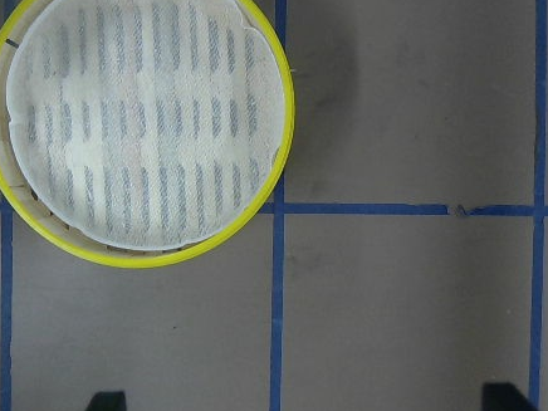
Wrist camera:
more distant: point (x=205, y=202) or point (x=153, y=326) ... point (x=153, y=326)
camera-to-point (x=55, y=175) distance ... 17.2 inches
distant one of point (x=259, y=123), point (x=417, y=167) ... point (x=417, y=167)
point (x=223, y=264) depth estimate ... 20.8 inches
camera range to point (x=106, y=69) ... 17.0 inches
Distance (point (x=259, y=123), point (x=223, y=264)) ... 5.9 inches
